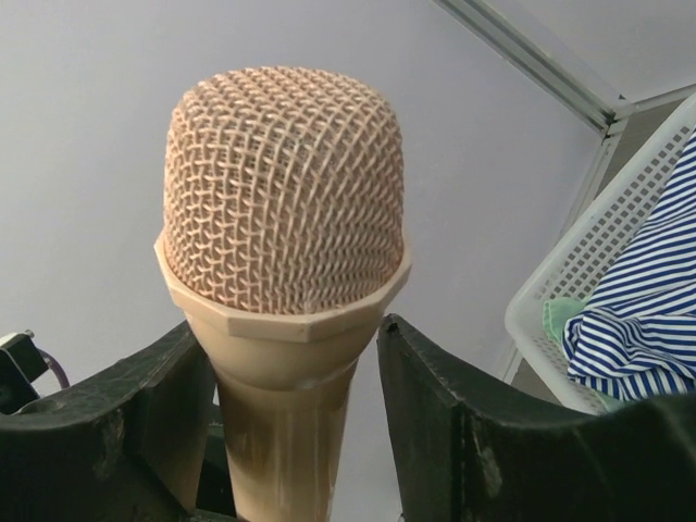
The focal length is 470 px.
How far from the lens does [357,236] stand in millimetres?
76

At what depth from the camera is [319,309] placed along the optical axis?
0.08 m

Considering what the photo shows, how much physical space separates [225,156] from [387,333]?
0.261ft

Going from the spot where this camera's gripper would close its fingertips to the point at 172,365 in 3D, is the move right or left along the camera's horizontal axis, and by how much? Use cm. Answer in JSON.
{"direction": "left", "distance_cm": 2.1}

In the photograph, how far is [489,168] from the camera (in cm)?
77.9

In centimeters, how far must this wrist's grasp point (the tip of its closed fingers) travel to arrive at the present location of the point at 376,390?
59.7

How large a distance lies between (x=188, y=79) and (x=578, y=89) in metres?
0.62

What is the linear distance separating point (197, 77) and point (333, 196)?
0.62 metres

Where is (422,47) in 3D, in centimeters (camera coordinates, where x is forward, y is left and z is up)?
(72.9, -11.2, 32.5)

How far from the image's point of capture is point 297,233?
0.07 m

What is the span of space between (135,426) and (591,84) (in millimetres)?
898

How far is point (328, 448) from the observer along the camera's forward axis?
114 mm

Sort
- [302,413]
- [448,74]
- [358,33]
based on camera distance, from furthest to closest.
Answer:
[448,74] → [358,33] → [302,413]

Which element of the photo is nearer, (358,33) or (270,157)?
(270,157)

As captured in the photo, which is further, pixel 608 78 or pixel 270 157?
pixel 608 78

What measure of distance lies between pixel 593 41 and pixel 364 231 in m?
0.81

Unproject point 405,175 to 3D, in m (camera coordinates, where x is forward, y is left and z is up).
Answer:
(0.725, -0.085, 0.129)

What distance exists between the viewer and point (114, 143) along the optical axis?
1.888ft

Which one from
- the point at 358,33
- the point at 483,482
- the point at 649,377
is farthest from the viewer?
the point at 358,33

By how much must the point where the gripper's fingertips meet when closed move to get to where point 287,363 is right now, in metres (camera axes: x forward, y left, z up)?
(-0.064, -0.005, 0.001)

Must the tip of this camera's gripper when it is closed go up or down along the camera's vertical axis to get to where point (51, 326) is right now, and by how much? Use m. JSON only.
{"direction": "down", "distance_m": 0.063}

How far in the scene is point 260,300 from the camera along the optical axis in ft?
0.25

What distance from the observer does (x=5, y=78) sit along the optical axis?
53.2 cm

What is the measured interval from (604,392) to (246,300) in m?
0.51

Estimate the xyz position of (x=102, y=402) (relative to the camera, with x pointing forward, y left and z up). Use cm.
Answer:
(7.4, 4.0, -2.3)

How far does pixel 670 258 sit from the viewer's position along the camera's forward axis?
0.52 meters

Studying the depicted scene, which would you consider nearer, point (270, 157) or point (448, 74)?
point (270, 157)
